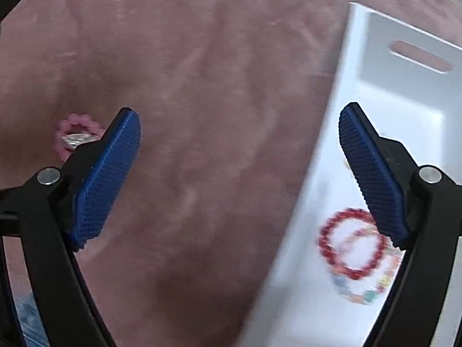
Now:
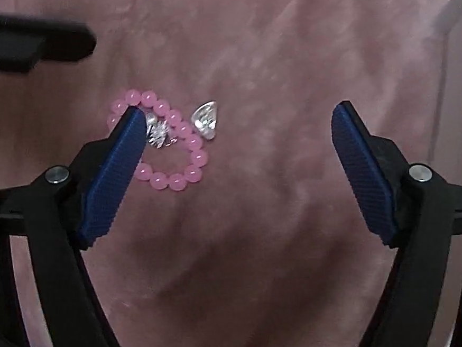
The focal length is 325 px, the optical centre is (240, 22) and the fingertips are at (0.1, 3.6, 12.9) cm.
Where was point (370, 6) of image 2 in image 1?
[262, 51]
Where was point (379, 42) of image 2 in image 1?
[264, 81]
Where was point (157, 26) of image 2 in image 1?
[94, 67]
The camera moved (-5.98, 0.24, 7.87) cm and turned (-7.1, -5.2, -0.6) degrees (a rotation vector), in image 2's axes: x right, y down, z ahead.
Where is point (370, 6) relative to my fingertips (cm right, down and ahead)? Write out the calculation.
In image 1: (262, 51)
Lens distortion: too large to triangulate
Depth by eye: about 27.5 cm
Right of the camera: about 11.7 cm
Down from the camera: about -1.5 cm
Offset = (right, down, depth) - fingertips = (11.7, -1.5, 27.5) - (0.1, 3.6, 12.9) = (11.6, -5.1, 14.6) cm
Between the fingers? no
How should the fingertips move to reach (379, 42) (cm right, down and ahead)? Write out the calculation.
In image 1: (264, 81)
Lens distortion: too large to triangulate
Depth by eye: about 25.4 cm
Right of the camera: about 11.6 cm
Down from the camera: about 1.6 cm
Offset = (right, down, depth) - fingertips = (11.6, 1.6, 25.4) - (0.1, 3.6, 12.9) = (11.5, -2.0, 12.5) cm
Between the fingers? no
